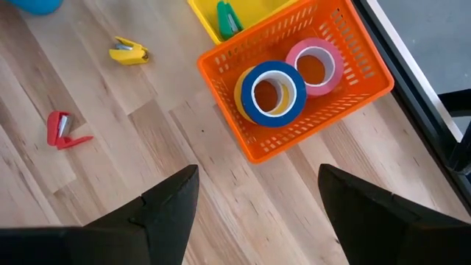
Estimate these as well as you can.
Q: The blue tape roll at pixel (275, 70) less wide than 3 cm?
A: no
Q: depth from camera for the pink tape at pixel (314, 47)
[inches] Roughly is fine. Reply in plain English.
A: The depth of the pink tape at pixel (314, 47) is 10 in.
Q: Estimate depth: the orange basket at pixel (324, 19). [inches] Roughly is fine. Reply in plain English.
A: Seen from the camera, the orange basket at pixel (324, 19) lies at a depth of 10 in.
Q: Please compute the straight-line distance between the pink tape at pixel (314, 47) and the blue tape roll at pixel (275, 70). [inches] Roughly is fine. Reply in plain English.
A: Between the pink tape at pixel (314, 47) and the blue tape roll at pixel (275, 70), the distance is 2 in.
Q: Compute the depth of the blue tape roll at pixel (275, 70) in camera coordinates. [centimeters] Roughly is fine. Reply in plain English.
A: Looking through the camera, the blue tape roll at pixel (275, 70) is about 22 cm away.
